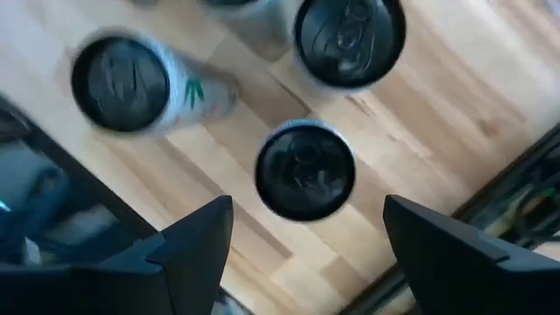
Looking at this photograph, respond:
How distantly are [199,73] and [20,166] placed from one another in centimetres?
28.9

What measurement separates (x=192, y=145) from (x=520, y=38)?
0.345 m

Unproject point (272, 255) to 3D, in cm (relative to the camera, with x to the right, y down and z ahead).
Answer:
(-1.4, 11.4, 33.0)

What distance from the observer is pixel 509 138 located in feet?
0.943

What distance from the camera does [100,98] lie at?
0.489ft

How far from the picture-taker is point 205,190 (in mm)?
321

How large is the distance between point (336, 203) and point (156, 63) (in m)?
0.120

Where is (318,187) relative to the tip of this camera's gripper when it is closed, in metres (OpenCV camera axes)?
(0.008, -0.002, 0.042)

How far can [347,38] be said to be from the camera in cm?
13.7

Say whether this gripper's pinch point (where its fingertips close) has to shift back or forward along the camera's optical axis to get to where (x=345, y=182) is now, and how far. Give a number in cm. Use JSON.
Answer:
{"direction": "forward", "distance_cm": 4.2}

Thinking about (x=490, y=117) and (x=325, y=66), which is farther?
(x=490, y=117)

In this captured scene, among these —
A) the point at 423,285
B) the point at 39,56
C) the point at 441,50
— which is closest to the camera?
the point at 423,285

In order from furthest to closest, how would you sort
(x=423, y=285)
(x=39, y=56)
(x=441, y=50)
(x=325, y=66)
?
(x=39, y=56) > (x=441, y=50) > (x=325, y=66) > (x=423, y=285)

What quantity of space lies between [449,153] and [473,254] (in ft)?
0.876

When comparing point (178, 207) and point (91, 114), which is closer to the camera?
point (91, 114)

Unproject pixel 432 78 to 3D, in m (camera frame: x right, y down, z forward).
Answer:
(0.148, -0.079, 0.282)

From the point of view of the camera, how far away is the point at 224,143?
30.9 cm

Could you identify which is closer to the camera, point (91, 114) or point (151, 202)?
point (91, 114)

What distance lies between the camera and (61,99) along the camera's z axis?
1.022ft

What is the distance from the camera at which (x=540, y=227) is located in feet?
0.923

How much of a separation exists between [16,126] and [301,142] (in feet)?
1.086

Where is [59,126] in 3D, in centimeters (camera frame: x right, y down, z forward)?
(-25.6, -3.5, 31.8)

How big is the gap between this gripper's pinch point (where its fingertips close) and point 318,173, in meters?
0.043

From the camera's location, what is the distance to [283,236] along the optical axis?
325 millimetres

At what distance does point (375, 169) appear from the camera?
303 mm

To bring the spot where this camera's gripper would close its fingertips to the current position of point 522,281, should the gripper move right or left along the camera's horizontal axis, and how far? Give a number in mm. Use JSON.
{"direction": "right", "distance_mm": 33}

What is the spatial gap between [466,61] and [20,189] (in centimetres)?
51.3
